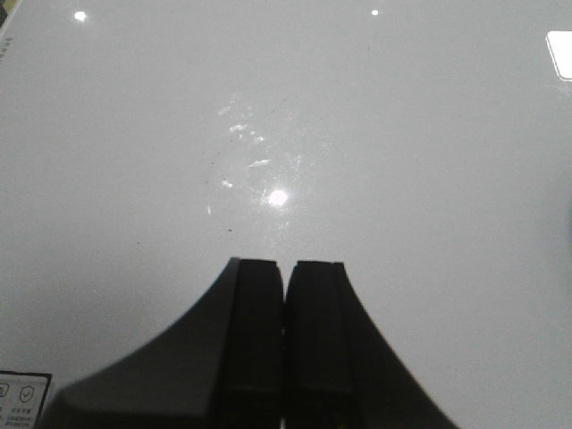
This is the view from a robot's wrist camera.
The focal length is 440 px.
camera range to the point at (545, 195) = 0.368 meters
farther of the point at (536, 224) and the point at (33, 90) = the point at (33, 90)
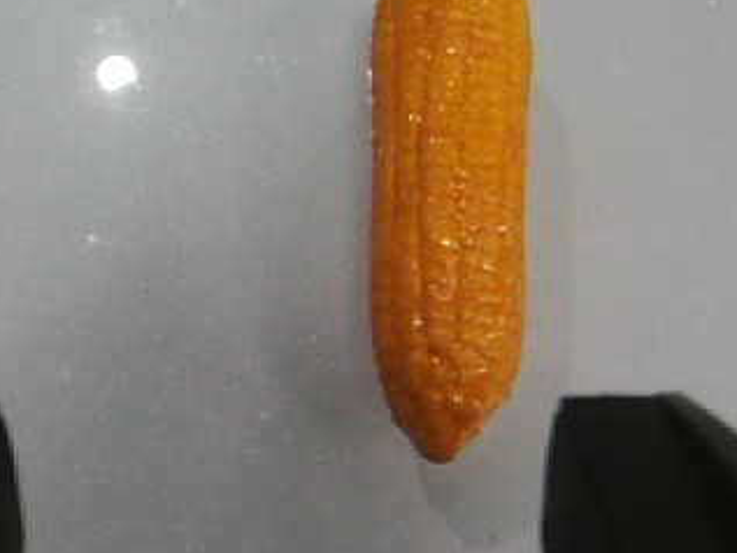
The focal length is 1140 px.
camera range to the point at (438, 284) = 0.277 meters
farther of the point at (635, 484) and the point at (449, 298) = the point at (449, 298)
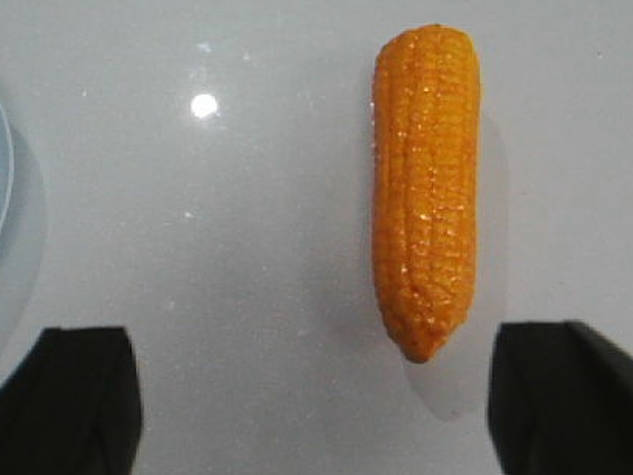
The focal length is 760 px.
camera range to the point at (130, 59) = 0.366 meters
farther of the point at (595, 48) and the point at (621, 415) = the point at (595, 48)
